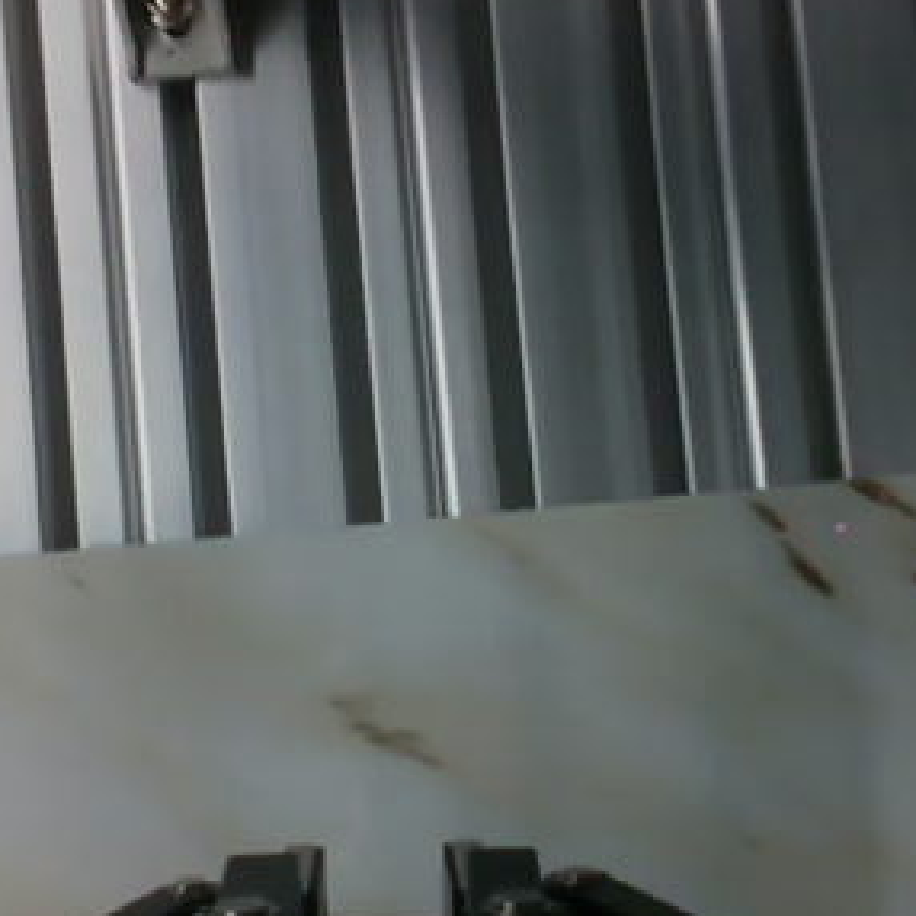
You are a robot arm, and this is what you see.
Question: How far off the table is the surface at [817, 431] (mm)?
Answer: 0

